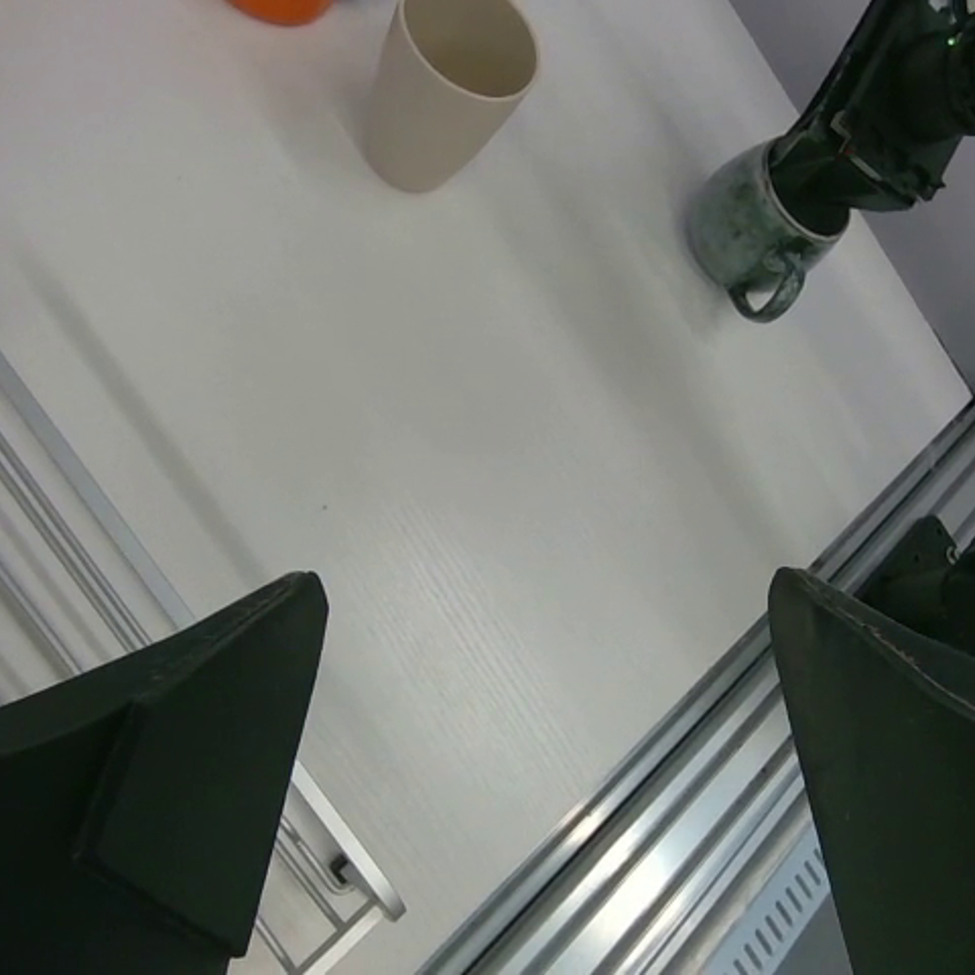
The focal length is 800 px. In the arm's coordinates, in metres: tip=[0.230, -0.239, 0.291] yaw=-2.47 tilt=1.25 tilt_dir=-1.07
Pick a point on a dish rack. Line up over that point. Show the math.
Dish rack: pixel (3, 502)
Going straight down, the gripper lands at: (288, 698)
Error right in the image ≈ -0.132 m
Error up in the image ≈ 0.078 m
Image right, in the arm's axes = (cos(yaw), sin(yaw)) = (cos(-2.47), sin(-2.47)) = (-0.783, -0.622)
Image up, in the arm's axes = (-sin(yaw), cos(yaw)) = (0.622, -0.783)
Move = error right · image right + error up · image up = -0.132 · (-0.783, -0.622) + 0.078 · (0.622, -0.783) = (0.152, 0.021) m
New position = tip + move = (0.230, -0.239) + (0.152, 0.021) = (0.382, -0.218) m
Length of the move = √(0.152² + 0.021²) = 0.153 m
Lined up already (within 0.02 m)? 0.153 ≥ 0.02, so no
